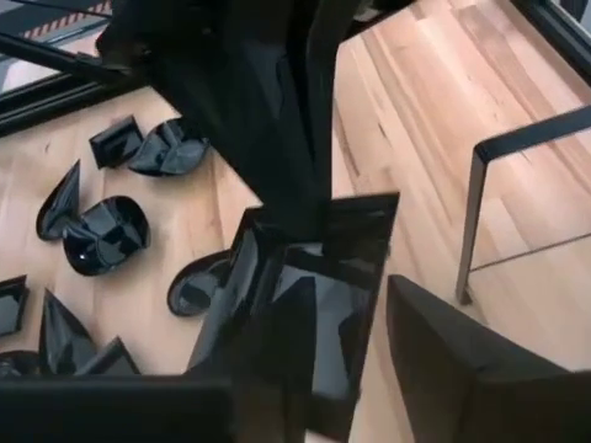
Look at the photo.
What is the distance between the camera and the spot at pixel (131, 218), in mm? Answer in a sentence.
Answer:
The depth of the spot at pixel (131, 218) is 412 millimetres.
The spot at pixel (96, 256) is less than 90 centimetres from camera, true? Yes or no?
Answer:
yes
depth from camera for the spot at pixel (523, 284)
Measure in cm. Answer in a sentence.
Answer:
From the lens, the spot at pixel (523, 284) is about 25.7 centimetres away.
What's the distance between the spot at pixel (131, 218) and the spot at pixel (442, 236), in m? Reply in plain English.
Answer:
Straight-line distance, the spot at pixel (131, 218) to the spot at pixel (442, 236): 0.302 metres.
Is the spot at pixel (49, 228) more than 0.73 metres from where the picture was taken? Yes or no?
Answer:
no
